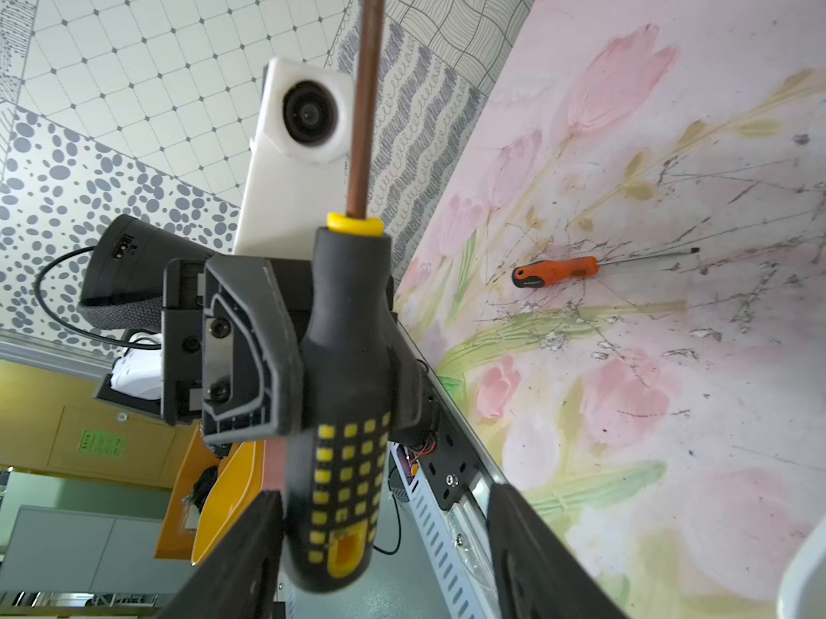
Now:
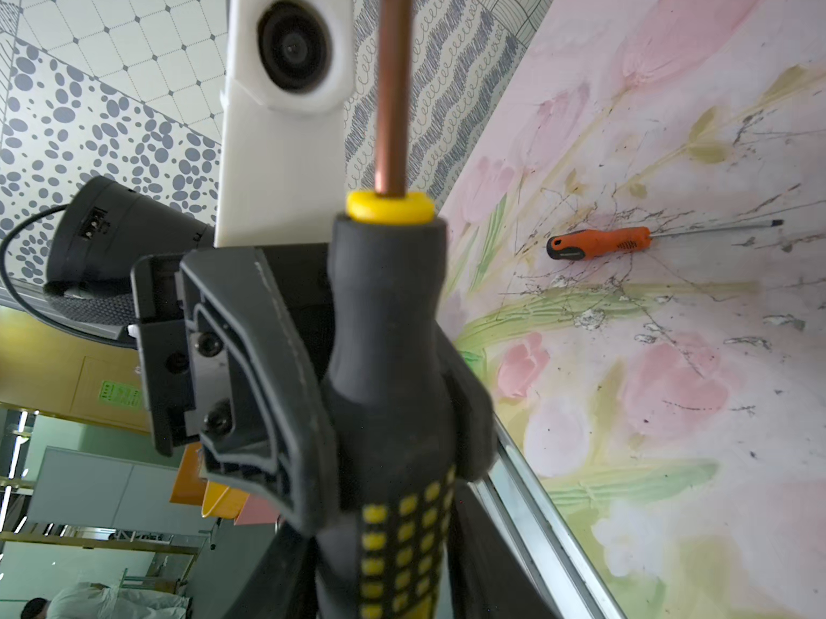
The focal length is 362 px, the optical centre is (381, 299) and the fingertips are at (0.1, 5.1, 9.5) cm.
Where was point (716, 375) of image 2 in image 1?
[658, 385]
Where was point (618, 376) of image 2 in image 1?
[579, 391]
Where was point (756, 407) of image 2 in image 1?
[691, 410]
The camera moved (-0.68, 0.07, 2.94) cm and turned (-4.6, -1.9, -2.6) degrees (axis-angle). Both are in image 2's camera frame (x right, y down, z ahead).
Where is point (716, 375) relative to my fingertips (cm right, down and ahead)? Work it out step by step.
Same point in image 1: (658, 385)
Lens distortion: small
With the camera's turn undone = (658, 385) rotated by (4.6, 1.9, 2.6) degrees = (669, 369)
Disparity in x = 669 − 716 = -47 px
Pixels from centre = 669 − 381 = 288 px
Depth = (focal length × move right − pixels from centre × move ahead) / disparity = (362 × (-0.68) − 288 × 2.94) / (-47) = (-246.16 − 846.72) / (-47) = -1092.88 / (-47) = 23.3 cm
Right of the camera ≈ 21.6 cm
Down from the camera ≈ 4.6 cm
From the fingertips = (right, down, depth) − fingertips = (21.6, 4.6, 23.3) − (0.1, 5.1, 9.5) = (21.5, -0.5, 13.8) cm
Would the fingertips close on that exact spot? no
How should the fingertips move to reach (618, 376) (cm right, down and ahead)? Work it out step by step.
Same point in image 1: (579, 391)
Lens distortion: small
With the camera's turn undone = (579, 391) rotated by (4.6, 1.9, 2.6) degrees = (587, 371)
Disparity in x = 587 − 618 = -31 px
Pixels from centre = 587 − 381 = 206 px
Depth = (focal length × move right − pixels from centre × move ahead) / disparity = (362 × (-0.68) − 206 × 2.94) / (-31) = (-246.16 − 605.64) / (-31) = -851.8 / (-31) = 27.5 cm
Right of the camera ≈ 18.0 cm
Down from the camera ≈ 5.5 cm
From the fingertips = (right, down, depth) − fingertips = (18.0, 5.5, 27.5) − (0.1, 5.1, 9.5) = (17.9, 0.4, 18.0) cm
Would the fingertips close on that exact spot? no
